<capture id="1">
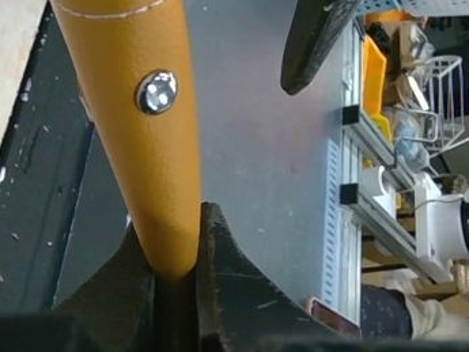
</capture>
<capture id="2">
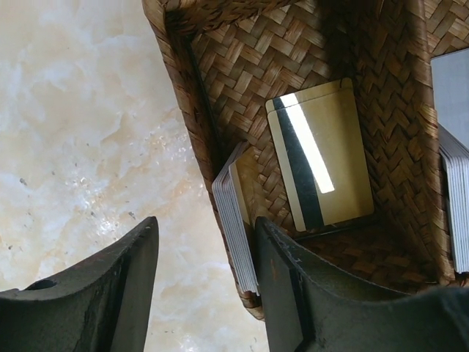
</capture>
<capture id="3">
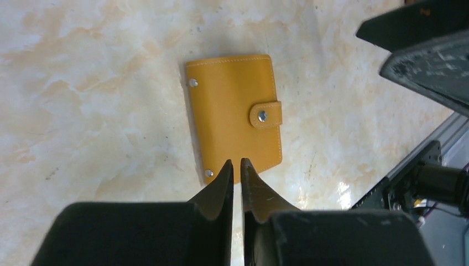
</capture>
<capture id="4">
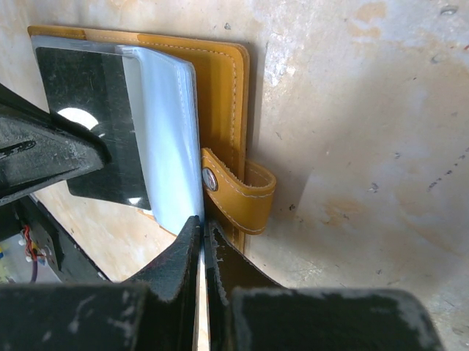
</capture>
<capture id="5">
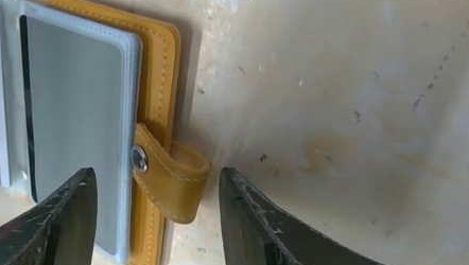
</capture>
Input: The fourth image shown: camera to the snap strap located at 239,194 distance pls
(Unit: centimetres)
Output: 10.9
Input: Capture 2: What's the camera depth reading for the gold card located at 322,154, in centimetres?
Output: 20.2
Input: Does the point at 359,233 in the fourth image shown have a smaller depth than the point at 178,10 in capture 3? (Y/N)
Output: Y
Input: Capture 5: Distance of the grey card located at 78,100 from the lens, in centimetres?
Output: 15.9
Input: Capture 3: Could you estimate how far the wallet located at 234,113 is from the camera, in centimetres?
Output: 19.7
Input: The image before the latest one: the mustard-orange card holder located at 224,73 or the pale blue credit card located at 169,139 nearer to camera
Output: mustard-orange card holder
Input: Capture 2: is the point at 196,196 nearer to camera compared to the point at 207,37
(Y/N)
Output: N
